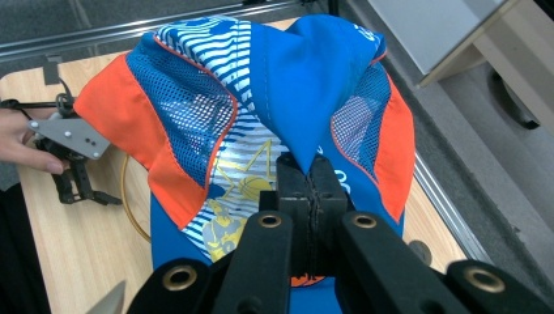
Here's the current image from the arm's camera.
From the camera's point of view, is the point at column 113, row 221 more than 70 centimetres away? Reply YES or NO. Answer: NO
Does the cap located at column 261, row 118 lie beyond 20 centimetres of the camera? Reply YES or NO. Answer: NO
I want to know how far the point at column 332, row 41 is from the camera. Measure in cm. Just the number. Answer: 12.0
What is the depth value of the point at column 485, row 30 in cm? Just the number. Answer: 119.0
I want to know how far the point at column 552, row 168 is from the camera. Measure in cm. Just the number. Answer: 149.5
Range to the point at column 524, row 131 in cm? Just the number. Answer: 156.4
